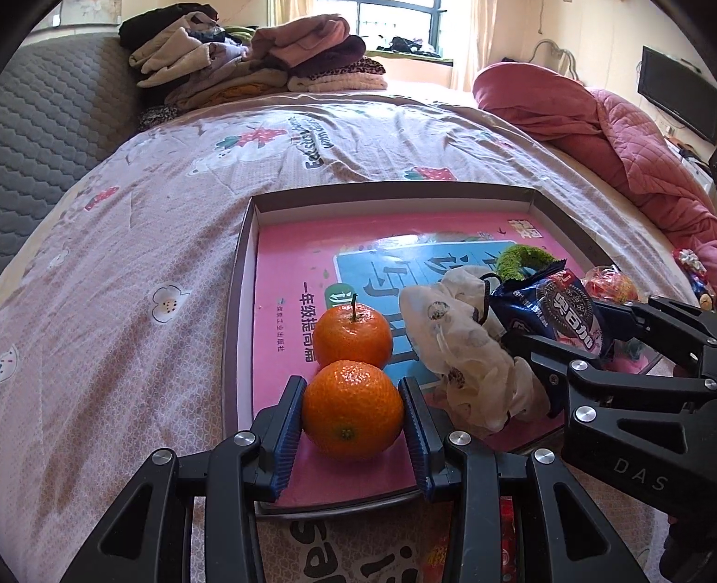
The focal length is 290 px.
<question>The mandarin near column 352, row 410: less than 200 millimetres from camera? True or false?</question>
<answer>True.</answer>
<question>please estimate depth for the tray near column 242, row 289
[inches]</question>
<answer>6.4 inches.</answer>
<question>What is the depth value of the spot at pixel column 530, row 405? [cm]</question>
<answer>9.3 centimetres.</answer>
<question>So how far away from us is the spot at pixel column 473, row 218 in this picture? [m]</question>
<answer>0.257 metres.</answer>
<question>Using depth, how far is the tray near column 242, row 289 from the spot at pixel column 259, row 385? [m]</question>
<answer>0.059 metres.</answer>
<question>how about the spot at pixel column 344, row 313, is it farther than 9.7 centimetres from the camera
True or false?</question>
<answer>True.</answer>
